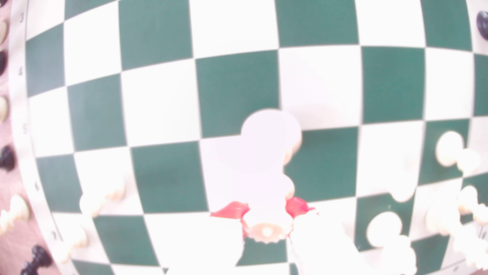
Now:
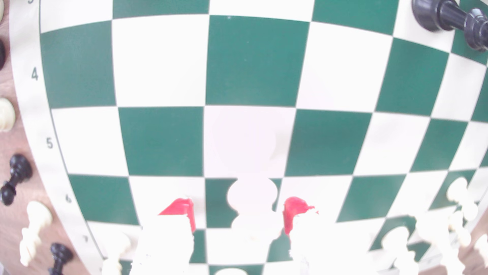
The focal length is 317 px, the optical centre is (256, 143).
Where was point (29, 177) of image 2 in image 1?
[12, 168]
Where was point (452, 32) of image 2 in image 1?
out of view
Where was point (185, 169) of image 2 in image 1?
[112, 140]
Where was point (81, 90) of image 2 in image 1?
[42, 79]
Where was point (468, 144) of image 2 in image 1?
[435, 81]
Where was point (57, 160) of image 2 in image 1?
[28, 146]
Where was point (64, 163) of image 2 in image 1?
[33, 149]
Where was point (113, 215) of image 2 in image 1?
[69, 203]
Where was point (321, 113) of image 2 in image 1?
[214, 60]
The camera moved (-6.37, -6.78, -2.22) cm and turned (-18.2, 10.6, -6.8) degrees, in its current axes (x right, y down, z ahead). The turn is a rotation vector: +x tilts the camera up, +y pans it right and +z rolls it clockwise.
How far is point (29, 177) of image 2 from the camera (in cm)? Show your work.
Match in image 1: (12, 168)
Lens distortion: too large to triangulate
Depth by eye ≈ 13.5 cm
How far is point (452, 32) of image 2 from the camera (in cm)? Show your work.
Match in image 1: out of view, so can't triangulate
Depth by eye ≈ 11.5 cm
